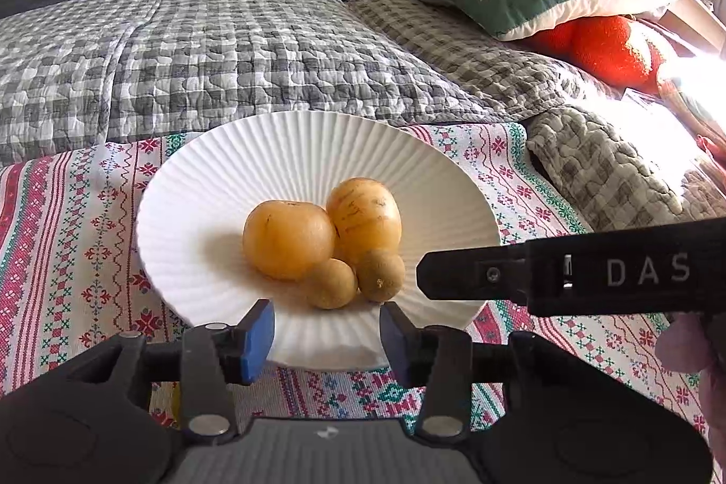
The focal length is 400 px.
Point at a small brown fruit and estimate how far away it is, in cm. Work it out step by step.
Position in the image: (381, 271)
Edge pixels: (356, 275), (404, 275)
Size in pixels = 404 − 356 = 48 px
Physical size ≈ 2.4 cm
Distance = focal length × physical size ÷ size in pixels = 400 × 2.4 ÷ 48 = 20.0 cm
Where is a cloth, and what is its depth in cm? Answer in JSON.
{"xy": [26, 264], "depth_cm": 20.7}
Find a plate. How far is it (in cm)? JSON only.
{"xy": [198, 202], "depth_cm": 23.5}
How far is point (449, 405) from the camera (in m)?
0.067
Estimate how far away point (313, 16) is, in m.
0.520
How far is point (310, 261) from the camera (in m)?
0.199
